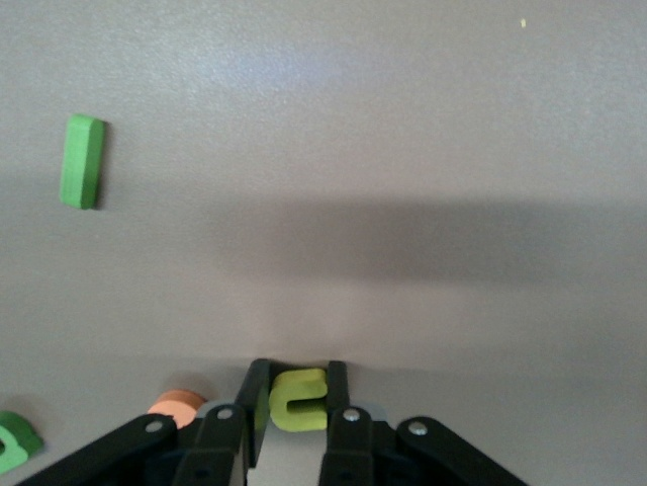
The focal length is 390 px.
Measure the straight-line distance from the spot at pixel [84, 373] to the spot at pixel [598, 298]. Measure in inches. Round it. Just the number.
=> 8
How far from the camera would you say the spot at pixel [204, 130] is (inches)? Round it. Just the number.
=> 5
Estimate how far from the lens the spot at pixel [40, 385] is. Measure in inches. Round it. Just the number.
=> 6
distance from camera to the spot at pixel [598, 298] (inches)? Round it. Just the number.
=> 6
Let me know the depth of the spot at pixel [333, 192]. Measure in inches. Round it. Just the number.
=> 6
